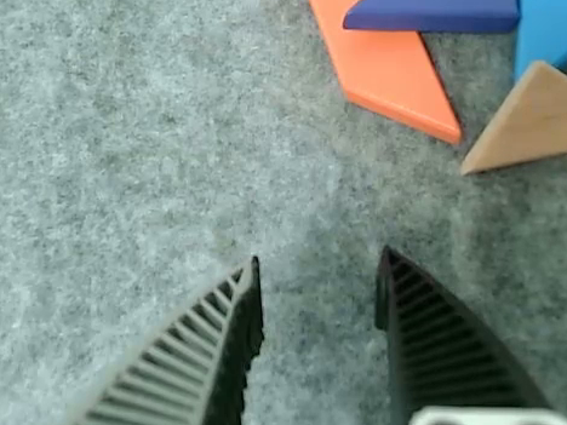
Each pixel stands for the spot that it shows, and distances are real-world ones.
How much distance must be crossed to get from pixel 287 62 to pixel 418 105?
38mm

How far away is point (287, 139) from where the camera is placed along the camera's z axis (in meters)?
0.147

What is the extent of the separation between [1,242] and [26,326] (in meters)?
0.024

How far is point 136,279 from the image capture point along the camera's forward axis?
14.8 centimetres

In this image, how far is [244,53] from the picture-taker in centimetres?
15.2

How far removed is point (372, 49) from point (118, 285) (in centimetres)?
9.1

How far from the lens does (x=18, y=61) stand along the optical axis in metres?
0.162

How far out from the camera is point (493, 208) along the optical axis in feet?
0.445

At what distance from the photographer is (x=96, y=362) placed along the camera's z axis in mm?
147

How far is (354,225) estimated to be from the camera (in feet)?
0.461

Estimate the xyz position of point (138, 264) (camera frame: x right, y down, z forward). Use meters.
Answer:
(-0.038, 0.014, 0.148)

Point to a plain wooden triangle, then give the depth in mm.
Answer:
[550,121], 129 mm

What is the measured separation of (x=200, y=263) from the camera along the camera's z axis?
0.146 m

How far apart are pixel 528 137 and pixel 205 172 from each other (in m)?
0.083

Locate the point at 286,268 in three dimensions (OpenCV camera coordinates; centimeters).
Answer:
(0.1, 1.4, 14.2)
